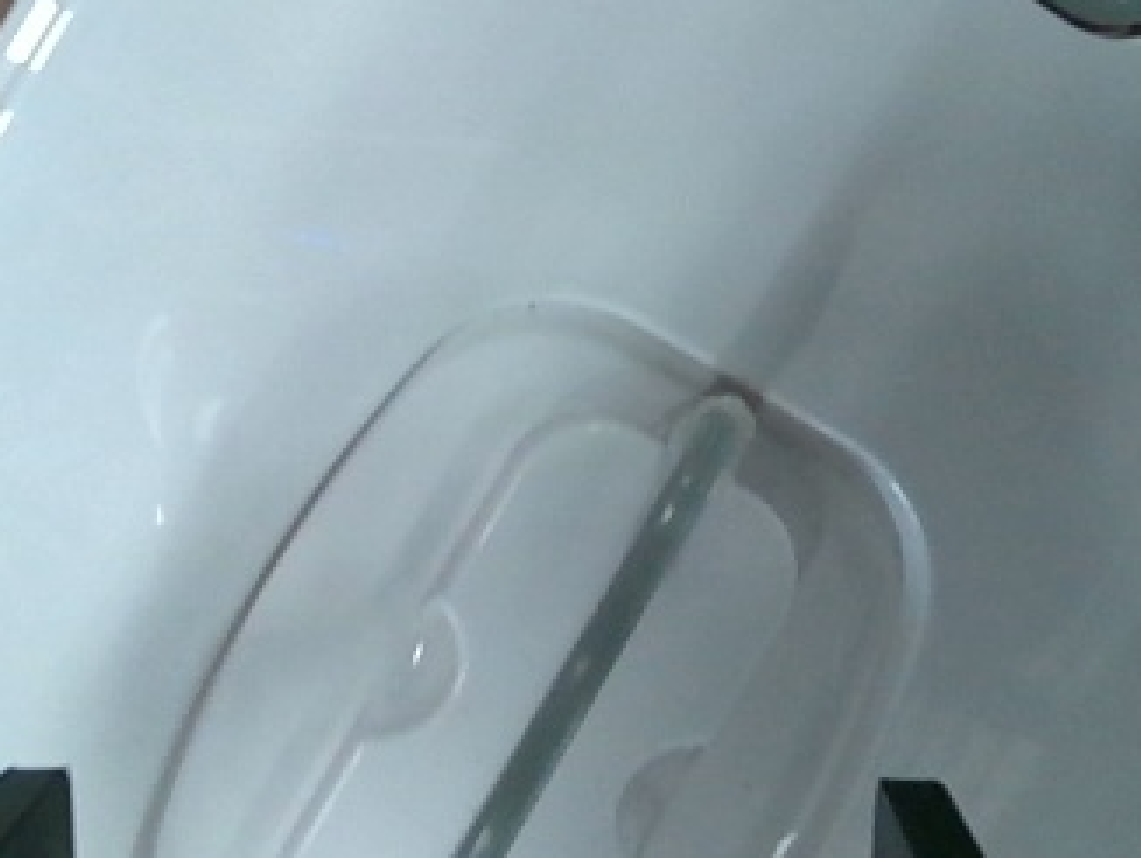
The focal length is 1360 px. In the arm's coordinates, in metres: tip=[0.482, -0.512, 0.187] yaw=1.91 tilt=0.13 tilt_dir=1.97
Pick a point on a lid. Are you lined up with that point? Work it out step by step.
Lid: pixel (488, 71)
Going straight down, the gripper lands at: (458, 669)
Error right in the image ≈ 0.007 m
Error up in the image ≈ 0.093 m
Image right, in the arm's axes = (cos(yaw), sin(yaw)) = (cos(1.91), sin(1.91)) = (-0.333, 0.943)
Image up, in the arm's axes = (-sin(yaw), cos(yaw)) = (-0.943, -0.333)
Move = error right × image right + error up × image up = 0.007 × (-0.333, 0.943) + 0.093 × (-0.943, -0.333) = (-0.090, -0.024) m
Goal = tip + move = (0.482, -0.512) + (-0.090, -0.024) = (0.392, -0.536) m
Length of the move = √((-0.090)² + (-0.024)²) = 0.093 m
Lined up (within 0.02 m)? 0.093 ≥ 0.02, so no
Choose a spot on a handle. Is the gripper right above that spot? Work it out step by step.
Handle: pixel (561, 719)
Going straight down, the gripper lands at: (458, 669)
Error right in the image ≈ 0.016 m
Error up in the image ≈ -0.009 m
Image right, in the arm's axes = (cos(yaw), sin(yaw)) = (cos(1.91), sin(1.91)) = (-0.333, 0.943)
Image up, in the arm's axes = (-sin(yaw), cos(yaw)) = (-0.943, -0.333)
Move = error right × image right + error up × image up = 0.016 × (-0.333, 0.943) + (-0.009) × (-0.943, -0.333) = (0.003, 0.018) m
Goal = tip + move = (0.482, -0.512) + (0.003, 0.018) = (0.485, -0.494) m
Length of the move = √(0.003² + 0.018²) = 0.018 m
Lined up (within 0.02 m)? 0.018 < 0.02, so yes
